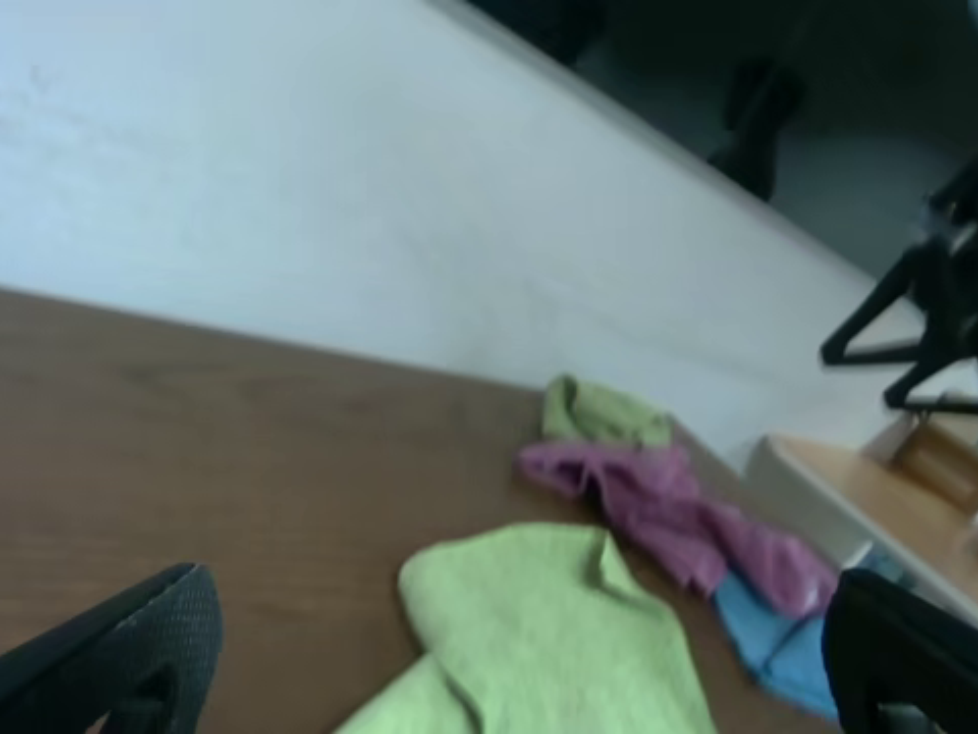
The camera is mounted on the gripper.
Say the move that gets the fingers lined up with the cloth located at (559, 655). right: 0.031 m; down: 0.326 m
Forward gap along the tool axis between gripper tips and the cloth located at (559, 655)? around 0.269 m
